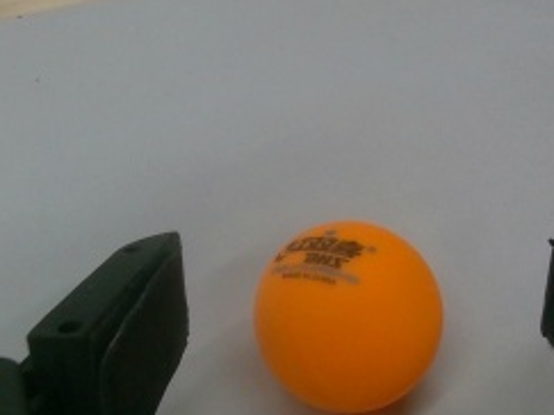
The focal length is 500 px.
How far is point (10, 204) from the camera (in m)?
0.142
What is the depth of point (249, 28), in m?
0.211
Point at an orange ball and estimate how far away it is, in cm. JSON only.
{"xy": [347, 295], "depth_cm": 9.0}
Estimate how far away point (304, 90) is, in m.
0.189
